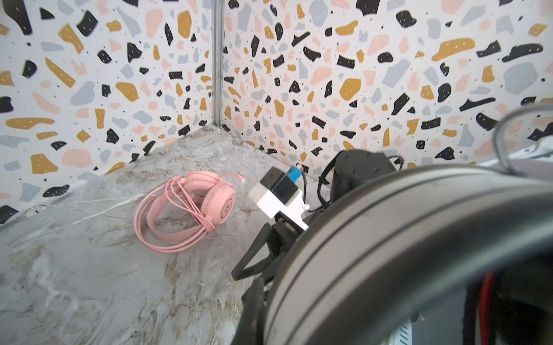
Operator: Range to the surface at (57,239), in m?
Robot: 0.412 m
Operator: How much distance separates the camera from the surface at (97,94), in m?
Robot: 0.474 m
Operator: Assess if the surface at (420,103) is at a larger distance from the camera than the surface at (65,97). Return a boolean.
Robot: True
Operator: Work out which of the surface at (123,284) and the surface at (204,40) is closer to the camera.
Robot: The surface at (123,284)
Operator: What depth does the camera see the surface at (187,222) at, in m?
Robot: 0.506 m
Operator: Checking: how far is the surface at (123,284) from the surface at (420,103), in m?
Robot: 0.835 m
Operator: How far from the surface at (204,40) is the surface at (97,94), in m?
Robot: 0.373 m
